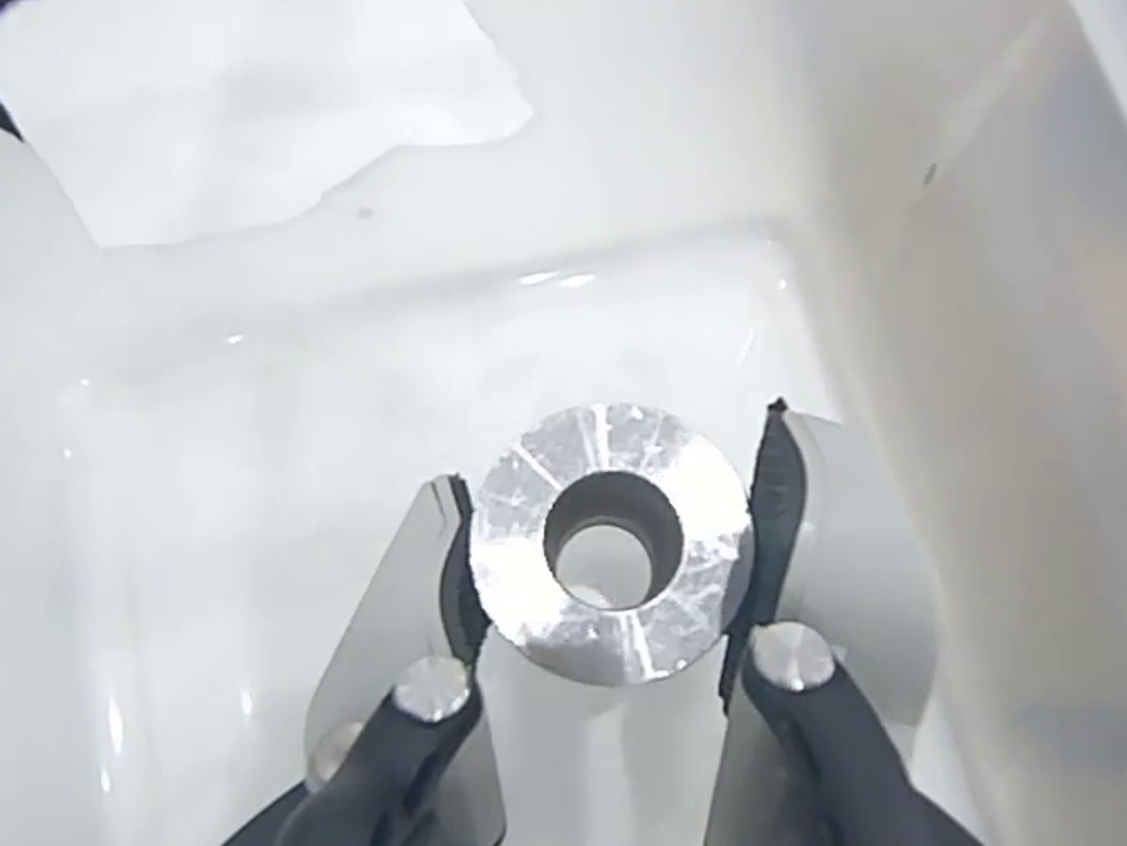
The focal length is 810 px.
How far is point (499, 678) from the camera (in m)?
0.168
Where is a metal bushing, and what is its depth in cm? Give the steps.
Position in the image: (625, 467)
Edge pixels: (596, 683), (623, 402)
Size in pixels = √((623 − 596)² + (683 − 402)²) = 282 px
True size ≈ 3.9 cm
Distance from the camera = focal length × true size ÷ size in pixels = 810 × 3.9 ÷ 282 = 11.2 cm
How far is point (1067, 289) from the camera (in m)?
0.111
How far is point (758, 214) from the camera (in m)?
0.188
